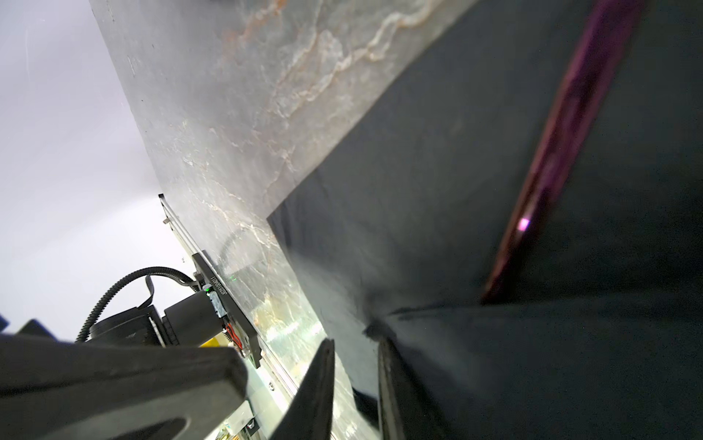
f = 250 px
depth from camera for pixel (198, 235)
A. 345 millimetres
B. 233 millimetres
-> A. 345 millimetres
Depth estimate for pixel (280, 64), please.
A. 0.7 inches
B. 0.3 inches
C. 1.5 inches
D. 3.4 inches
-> D. 3.4 inches
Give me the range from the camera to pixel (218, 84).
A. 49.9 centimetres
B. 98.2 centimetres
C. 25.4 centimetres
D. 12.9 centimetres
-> D. 12.9 centimetres
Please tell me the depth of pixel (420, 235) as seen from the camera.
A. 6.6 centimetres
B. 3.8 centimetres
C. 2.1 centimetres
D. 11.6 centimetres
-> A. 6.6 centimetres
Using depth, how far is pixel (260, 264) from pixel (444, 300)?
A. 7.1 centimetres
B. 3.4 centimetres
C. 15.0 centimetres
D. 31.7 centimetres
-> C. 15.0 centimetres
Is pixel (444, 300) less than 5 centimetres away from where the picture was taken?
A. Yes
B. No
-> B. No
